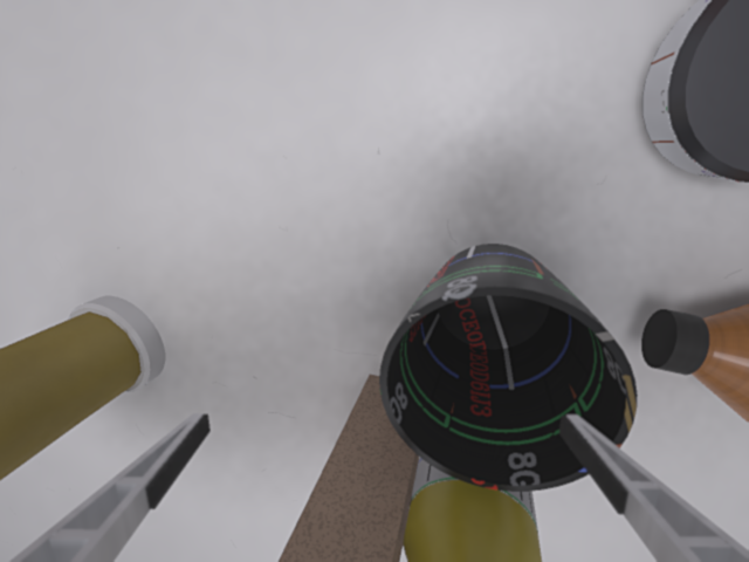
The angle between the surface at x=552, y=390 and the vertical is 6°.
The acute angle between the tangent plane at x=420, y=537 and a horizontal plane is 60°.
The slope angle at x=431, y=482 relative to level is 89°.
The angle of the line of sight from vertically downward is 26°.
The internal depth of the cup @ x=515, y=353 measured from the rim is 0.096 m.
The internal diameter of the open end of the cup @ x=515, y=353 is 0.087 m.
